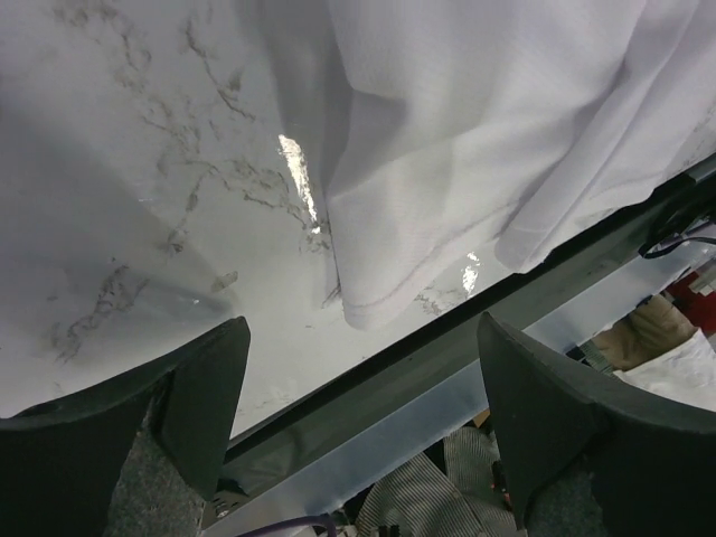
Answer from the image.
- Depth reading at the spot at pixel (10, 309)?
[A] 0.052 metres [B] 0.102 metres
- [B]
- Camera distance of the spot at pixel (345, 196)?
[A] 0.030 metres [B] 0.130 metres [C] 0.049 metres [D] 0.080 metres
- [B]
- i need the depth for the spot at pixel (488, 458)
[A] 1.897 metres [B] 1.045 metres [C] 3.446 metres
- [B]
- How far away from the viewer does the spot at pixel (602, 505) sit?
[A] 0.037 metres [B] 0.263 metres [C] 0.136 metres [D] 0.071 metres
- [D]
